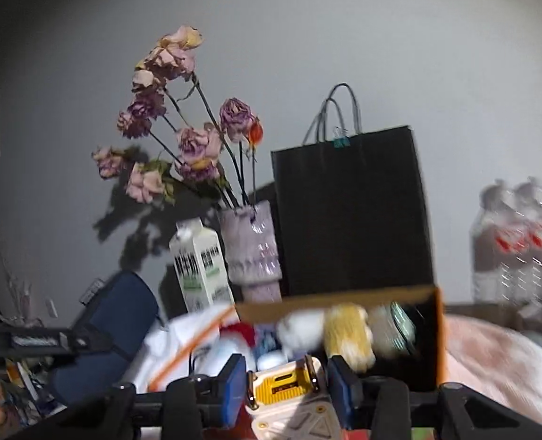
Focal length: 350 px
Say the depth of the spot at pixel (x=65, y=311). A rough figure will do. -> 1.31 meters.
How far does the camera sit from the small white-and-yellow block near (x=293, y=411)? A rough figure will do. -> 0.11 meters.
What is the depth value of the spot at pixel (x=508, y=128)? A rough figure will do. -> 0.48 meters.
